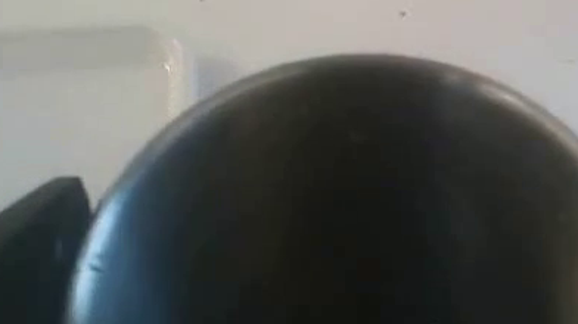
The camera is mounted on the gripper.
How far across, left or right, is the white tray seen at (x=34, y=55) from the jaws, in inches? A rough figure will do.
5 inches to the left.
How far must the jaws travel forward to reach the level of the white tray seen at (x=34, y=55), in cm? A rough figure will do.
20 centimetres.
